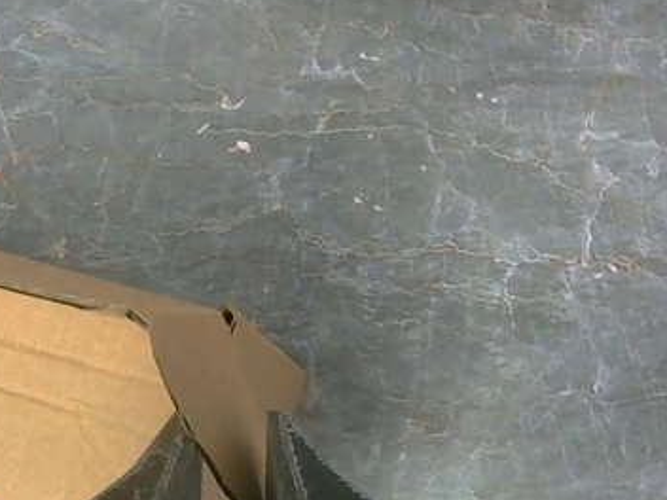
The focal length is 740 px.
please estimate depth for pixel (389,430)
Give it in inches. 13.3 inches
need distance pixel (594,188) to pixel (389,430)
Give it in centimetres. 14.6 centimetres
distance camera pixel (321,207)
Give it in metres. 0.366 metres
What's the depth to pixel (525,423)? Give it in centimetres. 33.7 centimetres
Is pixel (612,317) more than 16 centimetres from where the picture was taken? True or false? true
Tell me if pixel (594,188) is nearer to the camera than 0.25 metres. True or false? false
